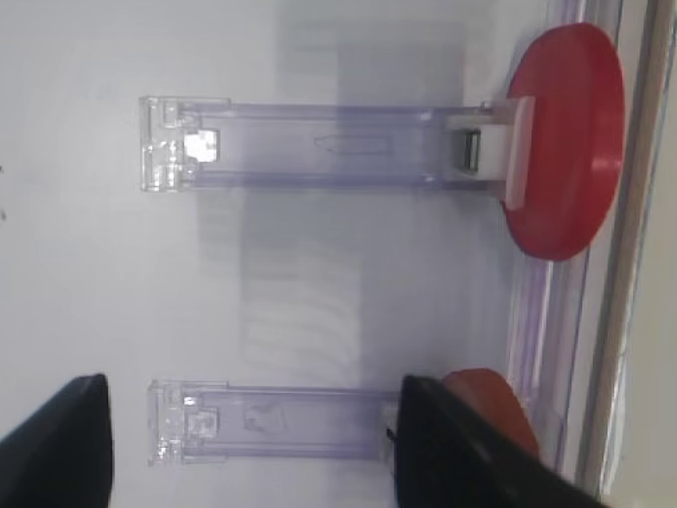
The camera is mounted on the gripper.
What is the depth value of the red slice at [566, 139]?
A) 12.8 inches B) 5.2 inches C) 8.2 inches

C

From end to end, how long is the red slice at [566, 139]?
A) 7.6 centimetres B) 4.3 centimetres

A

